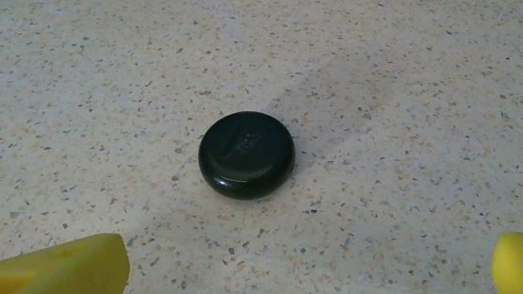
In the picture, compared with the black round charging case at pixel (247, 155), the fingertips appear lower.
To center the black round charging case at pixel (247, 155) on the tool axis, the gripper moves 2.9 centimetres left and 2.5 centimetres down.
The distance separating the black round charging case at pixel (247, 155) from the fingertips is 9.4 centimetres.
